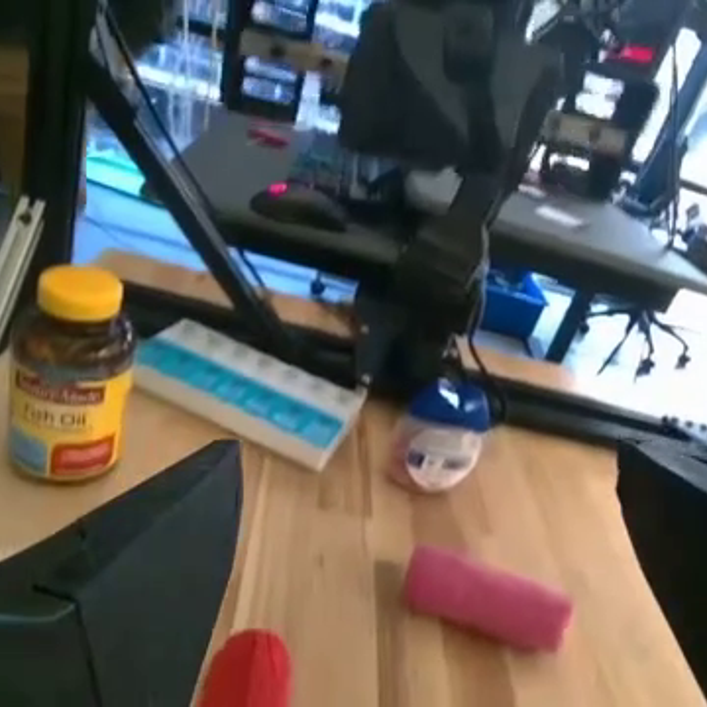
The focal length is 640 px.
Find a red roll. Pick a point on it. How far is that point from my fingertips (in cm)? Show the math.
Where the fingertips would meet: pixel (443, 462), depth: about 10.9 cm
Red roll: pixel (480, 598), depth: about 41.0 cm
Forward = object depth - fingertip depth = 41.0 - 10.9 = 30.1 cm
Right of the fingertips: about 5.3 cm
Down from the fingertips: about 14.0 cm
Straight-line distance = sqrt(forward^2 + right^2 + down^2) = sqrt(30.1^2 + 5.3^2 + 14.0^2) = 33.6 cm
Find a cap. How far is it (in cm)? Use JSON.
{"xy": [79, 287], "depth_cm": 38.1}
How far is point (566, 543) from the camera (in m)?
0.527
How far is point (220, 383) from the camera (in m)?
0.530
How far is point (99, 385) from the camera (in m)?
0.393
